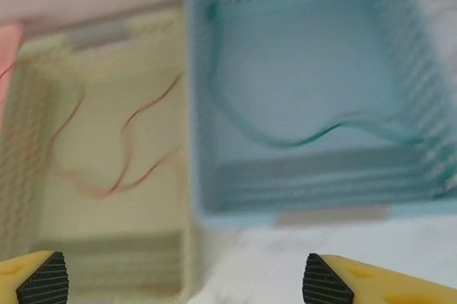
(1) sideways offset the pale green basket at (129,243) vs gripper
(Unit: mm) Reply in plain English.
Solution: Lining my fingers up with the pale green basket at (129,243) takes a sideways move of 60 millimeters left.
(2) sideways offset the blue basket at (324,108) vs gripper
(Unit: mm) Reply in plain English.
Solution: Lining my fingers up with the blue basket at (324,108) takes a sideways move of 145 millimeters right.
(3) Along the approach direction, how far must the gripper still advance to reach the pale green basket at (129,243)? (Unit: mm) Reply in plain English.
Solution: Along where the gripper points, the separation between its tips and the pale green basket at (129,243) is 228 millimeters.
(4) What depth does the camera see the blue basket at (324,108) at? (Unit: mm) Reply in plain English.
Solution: The blue basket at (324,108) lies at roughly 388 millimeters from the camera.
